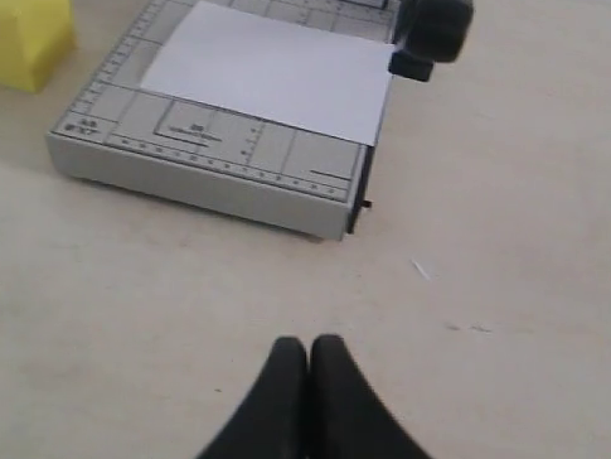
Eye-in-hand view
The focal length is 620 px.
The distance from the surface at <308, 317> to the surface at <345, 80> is 0.16 metres.
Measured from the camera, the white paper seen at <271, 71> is 0.41 metres away.
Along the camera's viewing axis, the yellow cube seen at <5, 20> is 0.39 metres out.
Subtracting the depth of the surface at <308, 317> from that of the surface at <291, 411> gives -0.25 metres.
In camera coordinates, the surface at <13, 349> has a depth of 0.31 metres.
